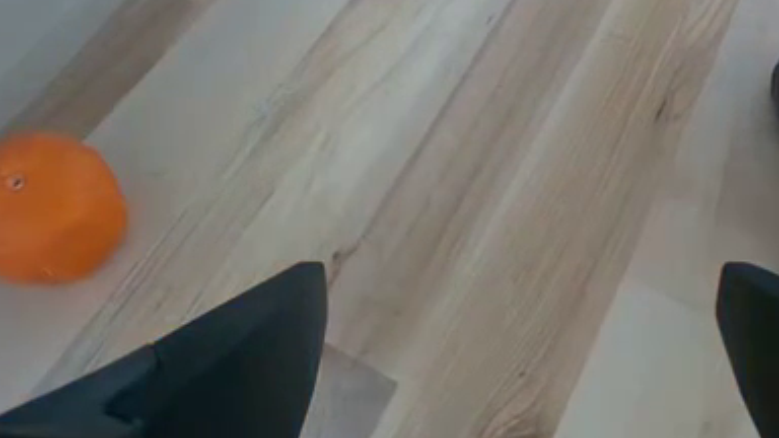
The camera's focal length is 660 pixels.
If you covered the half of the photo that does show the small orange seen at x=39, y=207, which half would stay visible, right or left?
right
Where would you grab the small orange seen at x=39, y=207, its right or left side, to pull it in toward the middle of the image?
right
